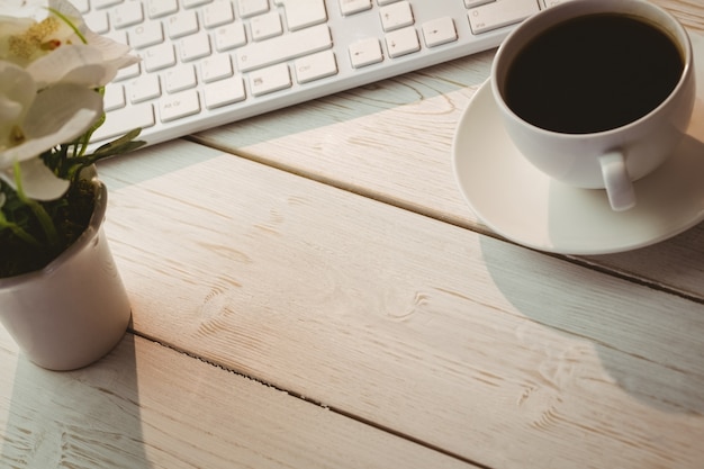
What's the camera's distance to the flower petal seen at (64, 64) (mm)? 527 millimetres
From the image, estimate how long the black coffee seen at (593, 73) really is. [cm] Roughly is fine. 9 centimetres
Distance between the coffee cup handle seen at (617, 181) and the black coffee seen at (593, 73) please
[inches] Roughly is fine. 3 inches
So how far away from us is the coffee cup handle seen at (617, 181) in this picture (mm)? 571 millimetres
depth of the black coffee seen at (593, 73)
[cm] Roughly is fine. 61 centimetres
